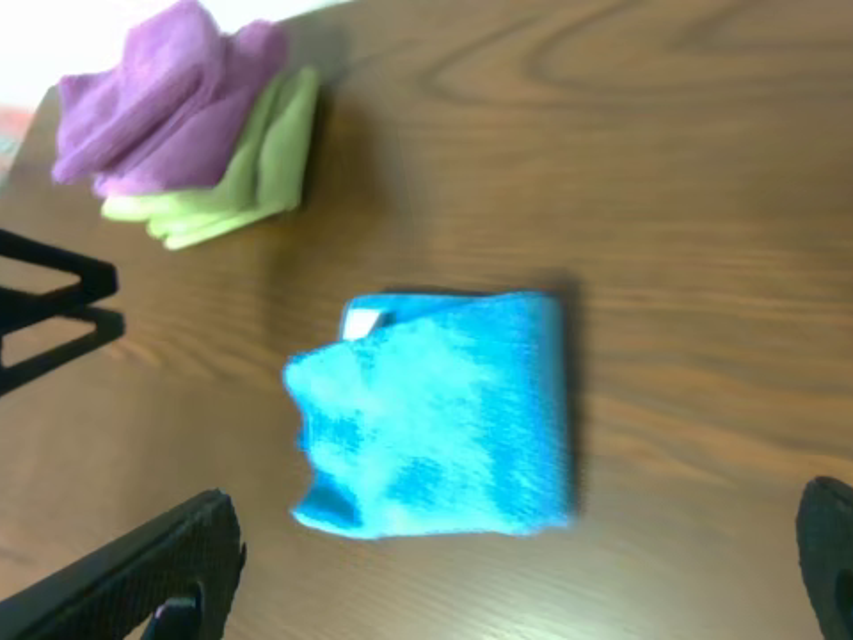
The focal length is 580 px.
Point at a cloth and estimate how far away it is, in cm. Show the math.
Position in the image: (429, 399)
Endpoints: (424, 296), (429, 534)
Size in the image = sqrt((429 - 424)**2 + (534 - 296)**2) = 238 px
Real size ~ 13.1 cm
Depth = focal length * real size / size in the image = 580 * 13.1 / 238 = 31.9 cm
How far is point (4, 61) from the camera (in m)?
0.827
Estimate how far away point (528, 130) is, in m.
0.372
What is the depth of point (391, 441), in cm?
30.5
